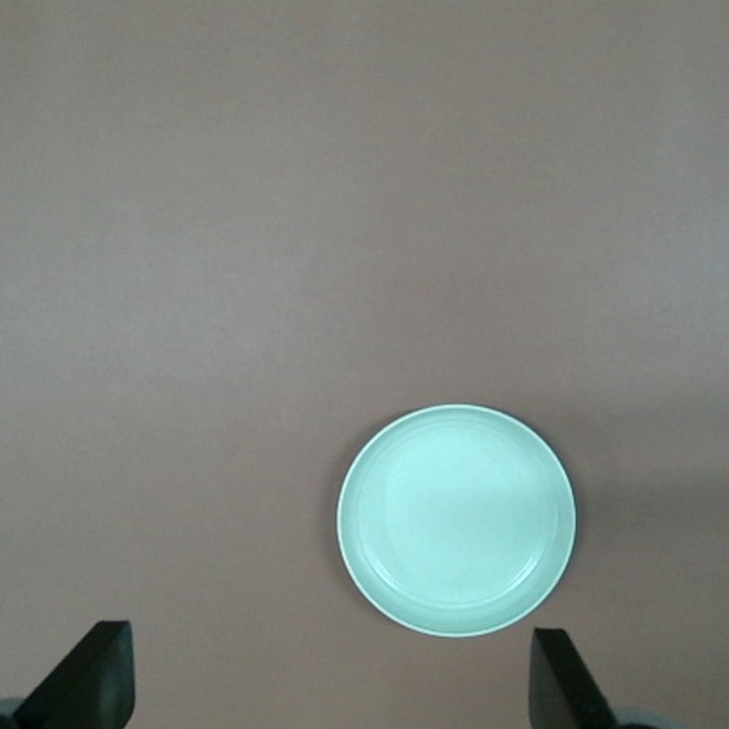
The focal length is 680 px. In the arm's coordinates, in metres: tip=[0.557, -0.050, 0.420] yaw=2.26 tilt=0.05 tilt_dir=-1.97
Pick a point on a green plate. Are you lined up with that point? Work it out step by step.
Green plate: at (457, 522)
Spot straight below the gripper: (375, 456)
Error right in the picture ≈ 0.071 m
Error up in the picture ≈ -0.061 m
Picture right, in the arm's axes = (cos(yaw), sin(yaw)) = (cos(2.26), sin(2.26)) = (-0.636, 0.772)
Picture up, in the arm's axes = (-sin(yaw), cos(yaw)) = (-0.772, -0.636)
Move = error right × picture right + error up × picture up = 0.071 × (-0.636, 0.772) + (-0.061) × (-0.772, -0.636) = (0.002, 0.094) m
Target = tip + move = (0.557, -0.050) + (0.002, 0.094) = (0.559, 0.044) m
Distance to move = √(0.002² + 0.094²) = 0.094 m
Lined up (within 0.02 m)? 0.094 ≥ 0.02, so no
